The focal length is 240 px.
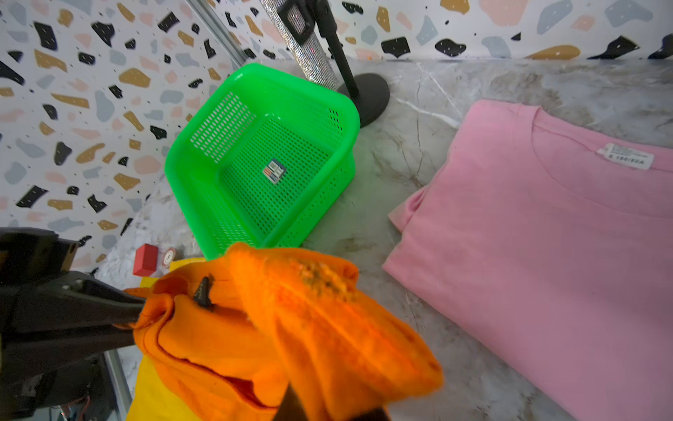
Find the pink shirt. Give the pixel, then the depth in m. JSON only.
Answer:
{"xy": [546, 255], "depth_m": 0.232}

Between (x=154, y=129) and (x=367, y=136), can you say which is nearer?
(x=367, y=136)

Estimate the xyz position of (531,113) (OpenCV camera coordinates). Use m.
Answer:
(0.240, -0.106, 0.282)

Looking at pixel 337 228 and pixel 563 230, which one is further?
pixel 337 228

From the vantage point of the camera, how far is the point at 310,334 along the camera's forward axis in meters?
0.070

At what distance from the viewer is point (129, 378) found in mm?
415

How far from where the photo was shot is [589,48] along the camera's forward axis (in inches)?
11.81

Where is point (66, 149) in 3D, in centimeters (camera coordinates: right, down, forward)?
(-62.0, -12.8, 55.0)

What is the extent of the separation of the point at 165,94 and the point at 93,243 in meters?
0.423

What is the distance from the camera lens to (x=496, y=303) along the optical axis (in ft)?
0.769

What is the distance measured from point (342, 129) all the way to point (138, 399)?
0.496 meters

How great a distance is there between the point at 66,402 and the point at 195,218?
412 mm

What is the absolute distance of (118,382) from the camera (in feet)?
1.375

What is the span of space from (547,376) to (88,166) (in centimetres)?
90.6

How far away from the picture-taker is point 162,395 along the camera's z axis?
34.9cm

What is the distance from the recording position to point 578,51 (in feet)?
1.008

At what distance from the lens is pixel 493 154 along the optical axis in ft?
0.937

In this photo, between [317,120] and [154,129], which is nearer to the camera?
[317,120]
